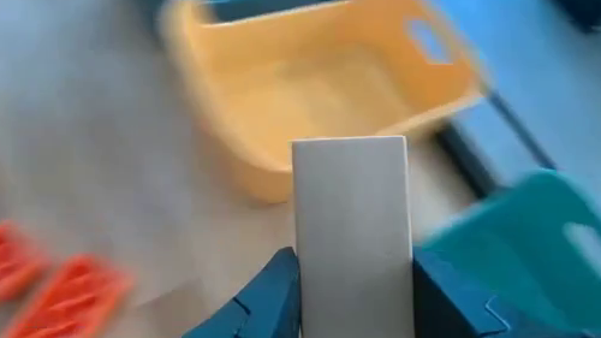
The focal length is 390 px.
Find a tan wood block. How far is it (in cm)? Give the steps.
Pixel: (351, 239)
Edges: (299, 260), (411, 254)
Span in pixels = √((411 − 299)² + (260 − 254)²) = 112 px
Actual span ≈ 2.8 cm
Depth = focal length × actual span ÷ span in pixels = 390 × 2.8 ÷ 112 = 9.8 cm
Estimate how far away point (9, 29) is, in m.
0.29
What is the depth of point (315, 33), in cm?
33.7
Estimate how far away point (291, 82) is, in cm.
34.1
